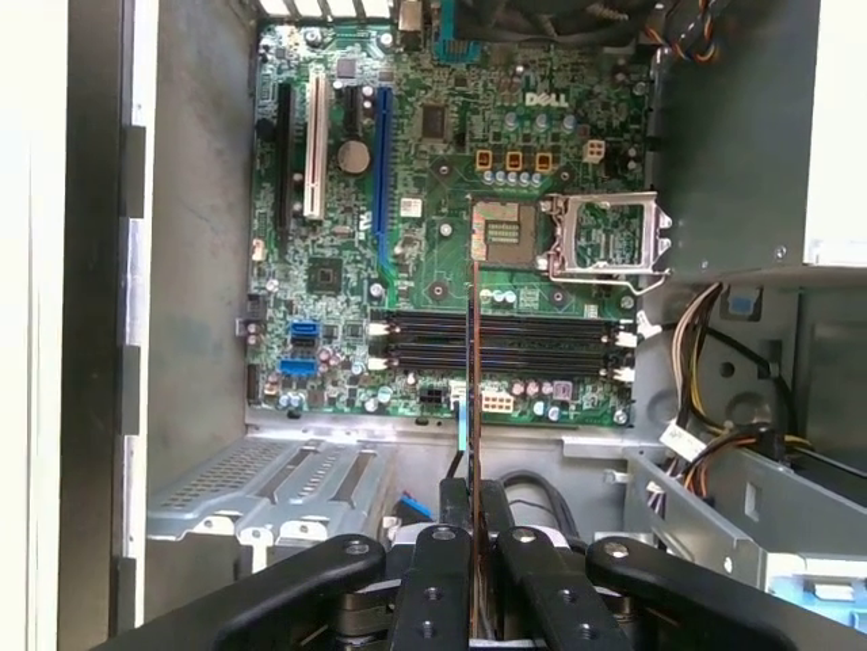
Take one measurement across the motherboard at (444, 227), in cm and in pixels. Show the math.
Actual span ≈ 22.5 cm
Edge pixels: (431, 417), (456, 57)
Span in the image = sqrt((456 - 431)^2 + (417 - 57)^2) = 361 px
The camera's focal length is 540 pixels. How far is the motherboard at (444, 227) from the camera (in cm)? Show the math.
Distance from the camera = focal length * actual span / span in the image = 540 * 22.5 / 361 = 33.7 cm
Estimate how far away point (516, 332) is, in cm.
33.2
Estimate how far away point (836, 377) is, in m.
0.306
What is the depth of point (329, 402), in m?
0.341
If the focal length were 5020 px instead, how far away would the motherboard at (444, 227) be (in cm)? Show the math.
Distance from the camera = focal length * actual span / span in the image = 5020 * 22.5 / 361 = 312.9 cm
